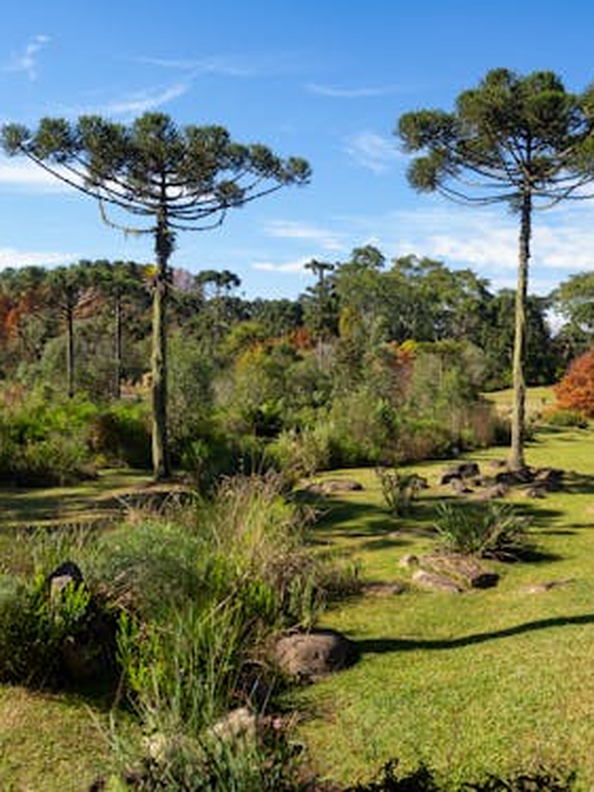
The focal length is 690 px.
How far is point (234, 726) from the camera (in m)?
3.023
